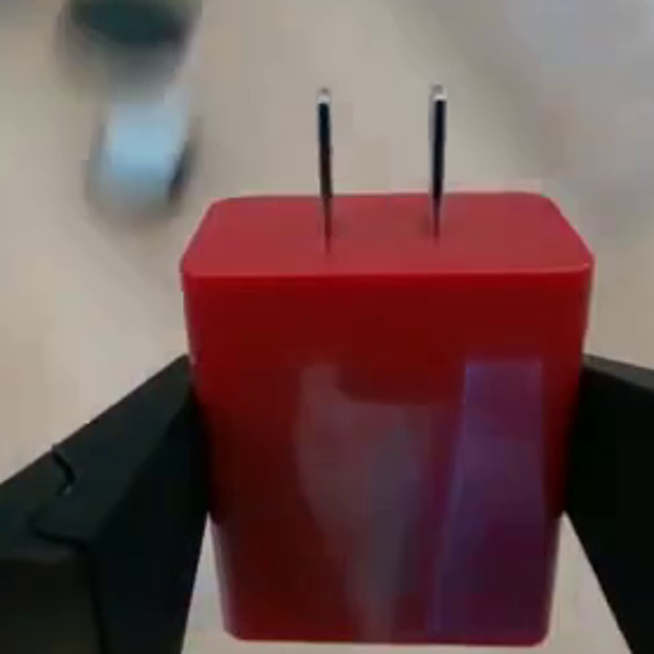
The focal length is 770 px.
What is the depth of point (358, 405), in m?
0.089
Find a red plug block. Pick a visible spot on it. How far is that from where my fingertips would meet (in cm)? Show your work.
Where the fingertips would meet: at (386, 392), depth: about 10.9 cm
Red plug block: at (386, 337), depth: about 8.6 cm
Ahead = object depth - fingertip depth = 8.6 - 10.9 = -2.3 cm
Right of the fingertips: about -0.2 cm
Down from the fingertips: about -1.0 cm
Total distance = sqrt(ahead^2 + right^2 + down^2) = sqrt((-2.3)^2 + (-0.2)^2 + (-1.0)^2) = 2.5 cm
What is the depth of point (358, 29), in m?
0.396
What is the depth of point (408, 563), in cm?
9.7
